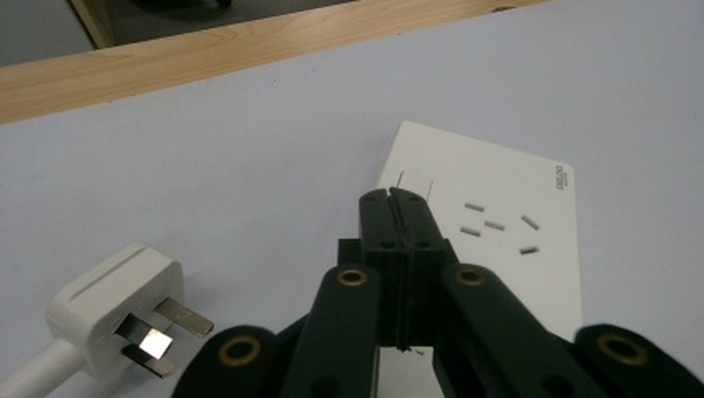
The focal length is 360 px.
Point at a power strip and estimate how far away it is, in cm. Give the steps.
Location: (497, 191)
Edges: (404, 125), (578, 263)
Span in pixels = sqrt((578 - 404)^2 + (263 - 125)^2) = 222 px
Actual span: about 9.5 cm
Distance from the camera = focal length * actual span / span in pixels = 360 * 9.5 / 222 = 15.4 cm
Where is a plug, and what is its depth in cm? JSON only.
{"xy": [113, 310], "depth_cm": 10.5}
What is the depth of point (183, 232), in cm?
16.4
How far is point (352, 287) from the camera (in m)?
0.068
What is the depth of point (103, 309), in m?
0.103
